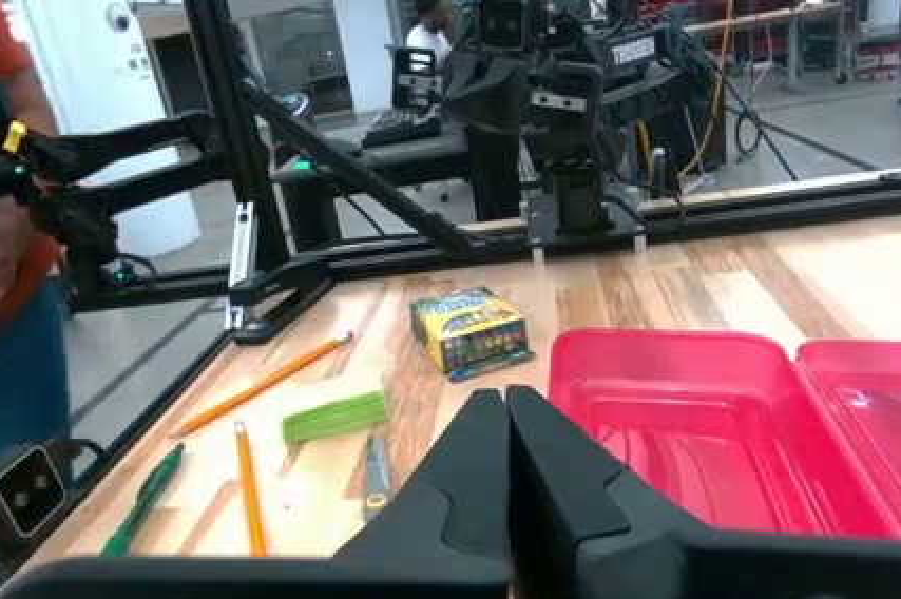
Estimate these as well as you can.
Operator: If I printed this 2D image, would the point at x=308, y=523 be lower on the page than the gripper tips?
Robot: Yes.
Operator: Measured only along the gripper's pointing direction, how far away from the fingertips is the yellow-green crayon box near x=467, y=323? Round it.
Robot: Roughly 39 centimeters.
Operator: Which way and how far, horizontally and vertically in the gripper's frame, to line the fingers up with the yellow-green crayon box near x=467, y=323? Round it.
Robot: Right by 2 centimeters; down by 15 centimeters.
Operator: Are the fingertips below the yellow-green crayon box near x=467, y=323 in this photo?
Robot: Yes.
